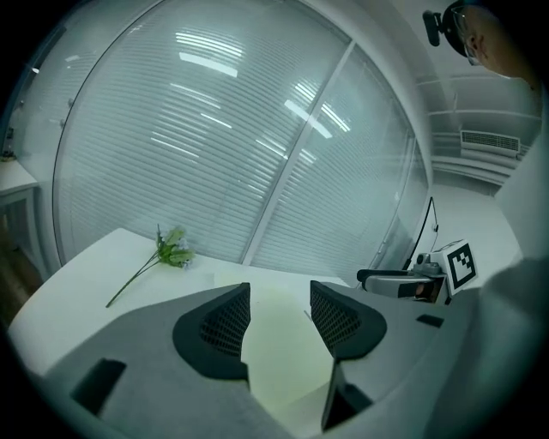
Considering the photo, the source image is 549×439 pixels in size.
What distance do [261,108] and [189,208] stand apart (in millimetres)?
451

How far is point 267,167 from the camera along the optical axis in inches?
18.43

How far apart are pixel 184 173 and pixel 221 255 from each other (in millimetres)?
340

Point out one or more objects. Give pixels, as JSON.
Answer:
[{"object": "folder", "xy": [279, 361]}]

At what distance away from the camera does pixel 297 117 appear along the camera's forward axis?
442mm

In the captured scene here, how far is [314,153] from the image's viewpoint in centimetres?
51.7

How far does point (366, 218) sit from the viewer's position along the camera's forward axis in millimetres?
767

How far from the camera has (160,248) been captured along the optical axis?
0.294 m

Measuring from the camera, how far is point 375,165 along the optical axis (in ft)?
2.197

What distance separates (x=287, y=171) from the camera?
463mm

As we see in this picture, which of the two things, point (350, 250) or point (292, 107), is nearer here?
point (292, 107)

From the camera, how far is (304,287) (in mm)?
538

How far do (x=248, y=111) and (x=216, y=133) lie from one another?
0.139 metres

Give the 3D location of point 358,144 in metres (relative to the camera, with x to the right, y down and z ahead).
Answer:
(0.452, -0.411, 0.583)

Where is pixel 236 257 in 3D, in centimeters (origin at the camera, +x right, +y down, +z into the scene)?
(-16.8, 16.5, 52.6)

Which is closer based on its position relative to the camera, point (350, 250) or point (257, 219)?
point (257, 219)

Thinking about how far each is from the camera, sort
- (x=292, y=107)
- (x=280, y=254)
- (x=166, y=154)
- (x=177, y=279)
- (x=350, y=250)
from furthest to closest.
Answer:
(x=350, y=250), (x=280, y=254), (x=292, y=107), (x=166, y=154), (x=177, y=279)

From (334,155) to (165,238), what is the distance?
73.4 cm
